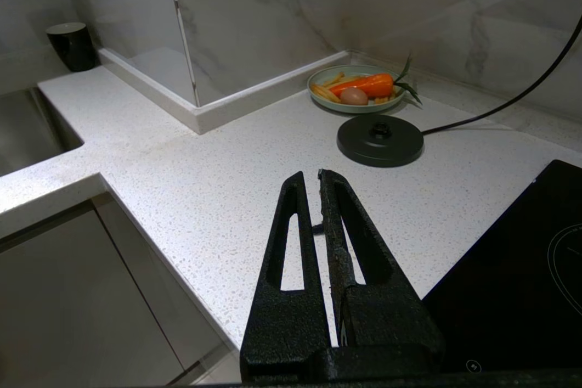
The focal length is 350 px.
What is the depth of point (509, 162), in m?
0.520
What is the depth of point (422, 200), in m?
0.467
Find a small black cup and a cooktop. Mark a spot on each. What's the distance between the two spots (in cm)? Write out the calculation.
Small black cup: at (69, 37), depth ≈ 79.0 cm
Cooktop: at (532, 303), depth ≈ 34.3 cm
Gap in the image plane ≈ 86.6 cm
Depth gap = 79.0 − 34.3 = 44.7 cm
Distance = √(gap in the image plane² + depth gap²) = √(86.6² + 44.7²) = 97.5 cm
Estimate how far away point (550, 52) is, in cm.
51.9
